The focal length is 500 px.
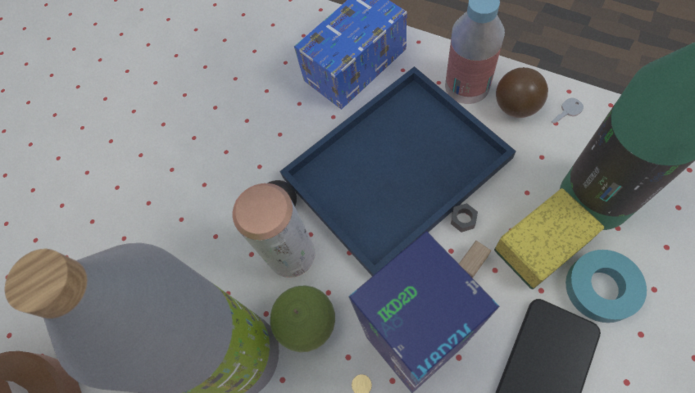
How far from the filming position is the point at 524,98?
0.549 m

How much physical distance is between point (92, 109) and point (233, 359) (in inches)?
17.50

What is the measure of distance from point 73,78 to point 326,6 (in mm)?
360

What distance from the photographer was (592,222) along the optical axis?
49.3 cm

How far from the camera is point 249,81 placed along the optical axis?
0.655 meters

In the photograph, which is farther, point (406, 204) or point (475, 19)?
point (406, 204)

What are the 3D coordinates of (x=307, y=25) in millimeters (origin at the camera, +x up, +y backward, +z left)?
(233, -683, 54)

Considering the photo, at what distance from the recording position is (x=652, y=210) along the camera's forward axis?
0.533 m

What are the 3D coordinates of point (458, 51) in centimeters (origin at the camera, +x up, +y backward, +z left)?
(15.5, -53.7, -11.9)

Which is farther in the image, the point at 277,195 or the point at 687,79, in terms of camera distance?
the point at 277,195

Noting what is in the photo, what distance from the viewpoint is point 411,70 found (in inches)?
24.23

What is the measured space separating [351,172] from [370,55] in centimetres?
14.0

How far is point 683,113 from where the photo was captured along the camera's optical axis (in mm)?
350

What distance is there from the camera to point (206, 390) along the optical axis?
1.257 feet

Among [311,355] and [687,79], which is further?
[311,355]

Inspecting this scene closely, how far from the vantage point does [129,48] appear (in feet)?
2.289

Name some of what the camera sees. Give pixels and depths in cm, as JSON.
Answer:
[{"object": "can", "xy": [274, 229], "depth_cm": 42.2}, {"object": "sponge", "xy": [547, 238], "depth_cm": 49.1}, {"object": "bottle", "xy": [143, 322], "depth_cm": 27.3}, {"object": "block", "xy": [474, 258], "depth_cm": 50.8}]

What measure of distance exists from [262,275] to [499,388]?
0.868 ft
